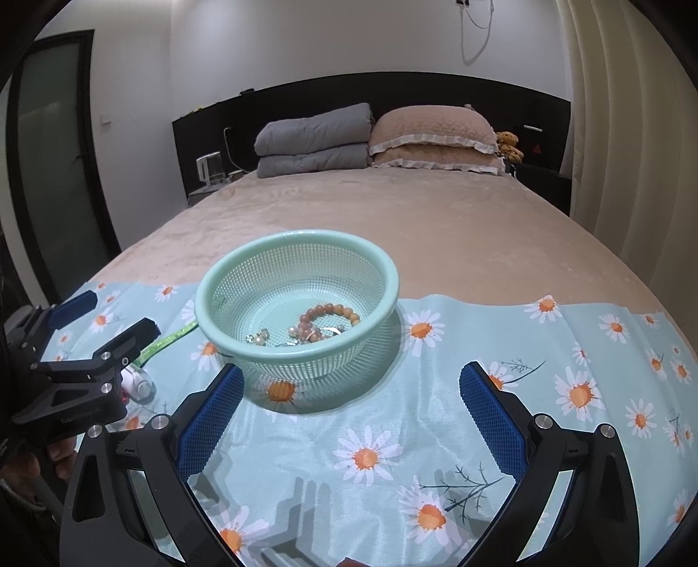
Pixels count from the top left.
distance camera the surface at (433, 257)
429 mm

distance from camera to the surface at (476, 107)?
1220 mm

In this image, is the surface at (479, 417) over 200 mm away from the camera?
Nope

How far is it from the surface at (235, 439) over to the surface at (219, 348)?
86 mm

